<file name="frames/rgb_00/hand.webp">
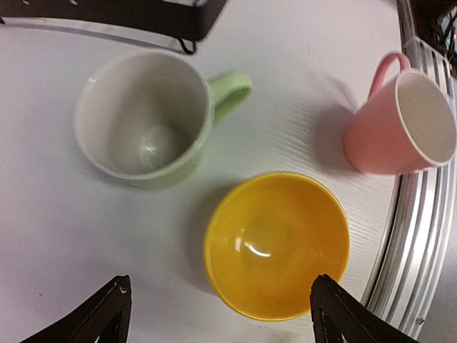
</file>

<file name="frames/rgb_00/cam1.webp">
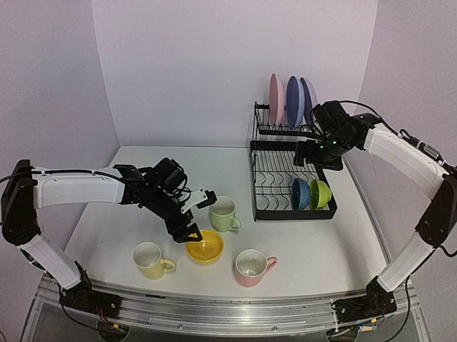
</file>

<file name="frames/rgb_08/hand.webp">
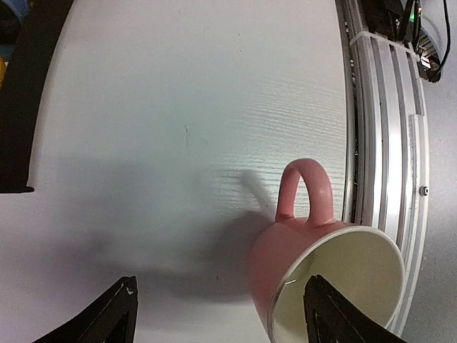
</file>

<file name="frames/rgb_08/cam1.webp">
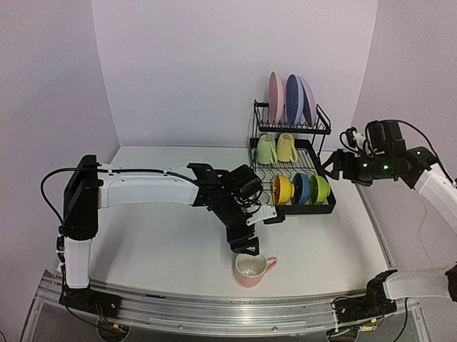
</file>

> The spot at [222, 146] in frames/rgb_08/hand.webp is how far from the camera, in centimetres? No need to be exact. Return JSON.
{"result_cm": 20}
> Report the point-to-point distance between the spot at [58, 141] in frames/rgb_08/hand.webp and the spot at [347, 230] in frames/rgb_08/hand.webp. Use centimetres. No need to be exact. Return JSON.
{"result_cm": 23}
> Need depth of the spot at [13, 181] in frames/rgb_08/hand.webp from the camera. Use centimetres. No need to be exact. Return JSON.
{"result_cm": 16}
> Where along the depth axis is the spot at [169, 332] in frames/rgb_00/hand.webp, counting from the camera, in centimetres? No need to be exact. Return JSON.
{"result_cm": 20}
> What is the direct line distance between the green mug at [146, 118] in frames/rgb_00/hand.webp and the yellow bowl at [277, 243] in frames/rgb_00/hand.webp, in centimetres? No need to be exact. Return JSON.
{"result_cm": 16}
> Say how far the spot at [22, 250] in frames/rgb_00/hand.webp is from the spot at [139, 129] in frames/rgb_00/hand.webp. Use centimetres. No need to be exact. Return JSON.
{"result_cm": 20}
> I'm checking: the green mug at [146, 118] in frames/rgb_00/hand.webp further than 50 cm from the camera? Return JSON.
{"result": false}
